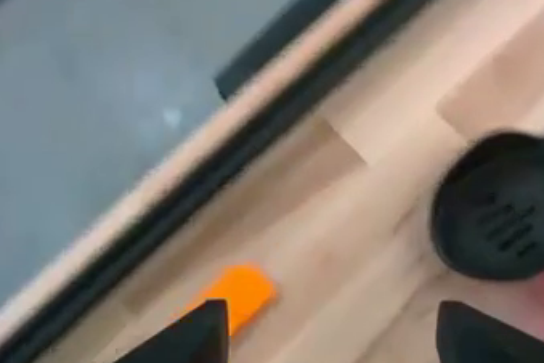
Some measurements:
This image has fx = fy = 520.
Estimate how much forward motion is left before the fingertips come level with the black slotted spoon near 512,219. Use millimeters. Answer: roughly 187 millimeters
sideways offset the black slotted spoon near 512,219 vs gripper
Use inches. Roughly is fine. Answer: right by 5 inches
